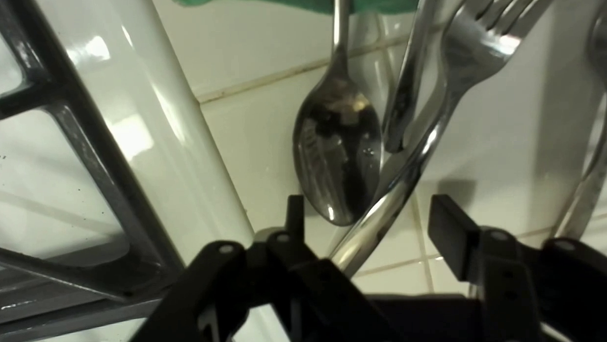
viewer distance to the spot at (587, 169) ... 16.4 cm.
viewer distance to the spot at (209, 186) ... 17.1 cm.
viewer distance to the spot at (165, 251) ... 18.9 cm.
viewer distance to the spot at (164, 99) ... 15.3 cm.
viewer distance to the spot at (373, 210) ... 17.2 cm.
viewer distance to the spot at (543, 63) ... 14.4 cm.
